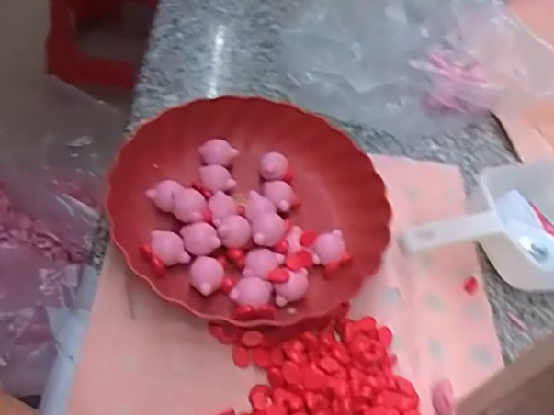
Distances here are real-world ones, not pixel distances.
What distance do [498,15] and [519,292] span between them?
30.3 cm

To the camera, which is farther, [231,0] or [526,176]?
[231,0]

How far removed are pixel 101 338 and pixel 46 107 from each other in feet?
3.548

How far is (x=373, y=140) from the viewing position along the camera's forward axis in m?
0.630

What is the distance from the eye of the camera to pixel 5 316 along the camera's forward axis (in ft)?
3.069

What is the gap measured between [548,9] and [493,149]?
234 millimetres

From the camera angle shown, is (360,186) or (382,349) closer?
(382,349)

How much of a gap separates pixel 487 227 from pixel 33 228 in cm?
92.0

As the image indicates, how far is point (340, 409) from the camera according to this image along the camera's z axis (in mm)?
409

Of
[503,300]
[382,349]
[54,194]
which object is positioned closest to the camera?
[382,349]

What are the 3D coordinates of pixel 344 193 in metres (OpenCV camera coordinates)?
(0.066, -0.014, 0.559)

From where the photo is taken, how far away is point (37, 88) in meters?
1.351

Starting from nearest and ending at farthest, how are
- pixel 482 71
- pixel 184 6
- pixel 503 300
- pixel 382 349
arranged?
pixel 382 349, pixel 503 300, pixel 482 71, pixel 184 6

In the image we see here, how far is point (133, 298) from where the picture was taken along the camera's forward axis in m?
0.473

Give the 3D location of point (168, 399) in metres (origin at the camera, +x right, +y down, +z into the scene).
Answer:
(-0.084, 0.150, 0.437)

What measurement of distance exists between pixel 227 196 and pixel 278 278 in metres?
0.096

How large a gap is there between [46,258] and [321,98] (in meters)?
0.730

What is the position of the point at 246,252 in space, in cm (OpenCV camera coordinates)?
(-2.7, 3.9, 49.1)

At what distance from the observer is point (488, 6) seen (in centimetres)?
63.2

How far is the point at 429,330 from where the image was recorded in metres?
0.522

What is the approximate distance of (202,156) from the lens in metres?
0.544

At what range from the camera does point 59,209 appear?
43.14 inches

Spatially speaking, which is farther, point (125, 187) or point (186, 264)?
point (125, 187)
